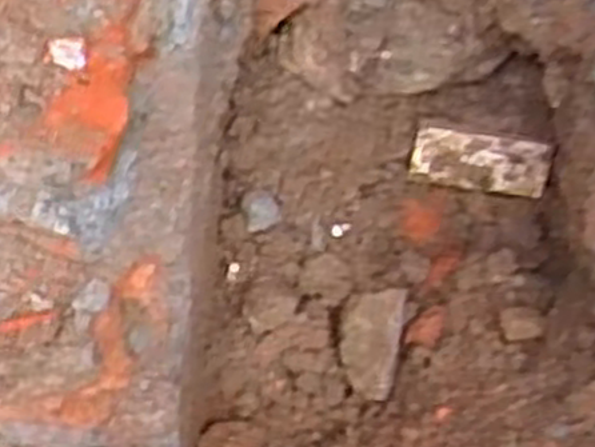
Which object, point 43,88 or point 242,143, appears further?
point 242,143

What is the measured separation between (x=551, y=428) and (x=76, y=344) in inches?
9.28

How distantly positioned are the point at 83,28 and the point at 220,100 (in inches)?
3.70

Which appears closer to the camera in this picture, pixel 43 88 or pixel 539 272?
pixel 43 88

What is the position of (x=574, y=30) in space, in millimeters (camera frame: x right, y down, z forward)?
(138, -96, 505)

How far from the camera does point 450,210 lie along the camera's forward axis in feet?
2.026

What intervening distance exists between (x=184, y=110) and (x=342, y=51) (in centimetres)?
11.8

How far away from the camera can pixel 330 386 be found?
0.566m

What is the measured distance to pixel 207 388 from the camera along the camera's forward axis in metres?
0.569

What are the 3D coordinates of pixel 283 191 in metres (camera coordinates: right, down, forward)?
(-0.008, -0.018, 0.574)

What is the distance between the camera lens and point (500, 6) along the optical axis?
0.542 metres

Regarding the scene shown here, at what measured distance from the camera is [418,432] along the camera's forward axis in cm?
55.2

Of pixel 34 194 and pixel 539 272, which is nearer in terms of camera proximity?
pixel 34 194

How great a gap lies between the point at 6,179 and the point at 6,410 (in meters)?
0.105

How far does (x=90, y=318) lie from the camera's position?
46.4 centimetres

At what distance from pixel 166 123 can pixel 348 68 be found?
0.428ft

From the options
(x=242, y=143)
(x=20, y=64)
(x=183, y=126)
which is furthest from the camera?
(x=242, y=143)

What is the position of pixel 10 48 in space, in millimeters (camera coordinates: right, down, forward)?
(-119, -72, 436)

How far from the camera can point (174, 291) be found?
0.505 meters

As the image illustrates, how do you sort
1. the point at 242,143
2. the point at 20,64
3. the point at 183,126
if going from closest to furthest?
the point at 20,64
the point at 183,126
the point at 242,143

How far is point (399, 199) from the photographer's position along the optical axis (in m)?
0.612

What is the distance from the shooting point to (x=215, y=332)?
57.1 cm

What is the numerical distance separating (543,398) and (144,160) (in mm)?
238
